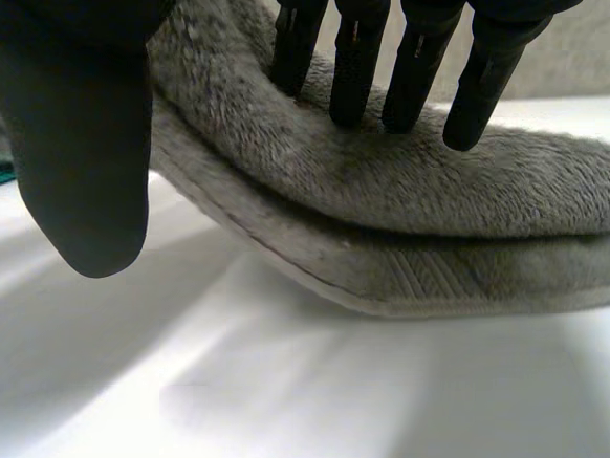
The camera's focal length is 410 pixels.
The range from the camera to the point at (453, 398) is 0.191 m.
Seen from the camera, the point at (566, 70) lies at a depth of 0.554 m.
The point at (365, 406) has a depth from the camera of 0.194 m.
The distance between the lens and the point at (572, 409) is 0.181 m.
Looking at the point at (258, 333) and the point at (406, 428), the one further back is the point at (258, 333).
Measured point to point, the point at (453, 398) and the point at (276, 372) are 0.087 m apart.
